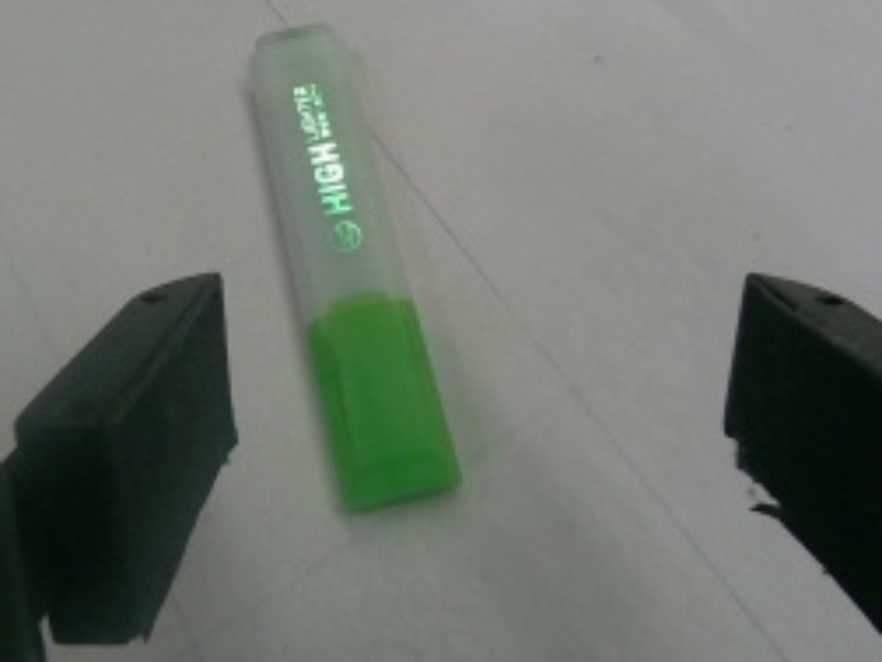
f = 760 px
For a 1 cm opening, is the highlighter at (x=348, y=257) narrow enough? no
Give me the depth of the highlighter at (x=348, y=257). (in centimeters) A rough figure will do. 16
